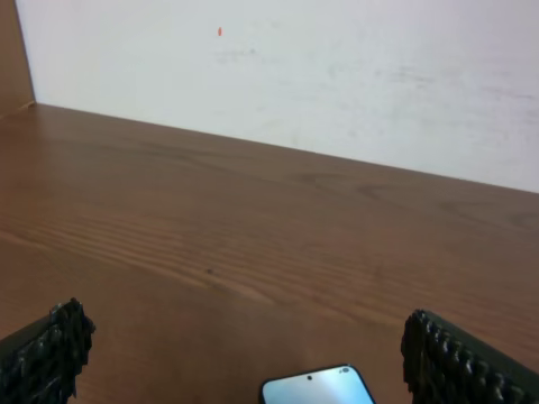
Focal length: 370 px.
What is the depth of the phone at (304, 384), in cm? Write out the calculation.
True size ≈ 7.1 cm
Opposite edges: (262, 384), (364, 384)
Size in the image = 364 − 262 = 102 px
Depth = focal length × true size / size in the image = 370 × 7.1 / 102 = 25.8 cm
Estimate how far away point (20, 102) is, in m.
0.642
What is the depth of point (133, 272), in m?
0.336
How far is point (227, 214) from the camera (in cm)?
43.0
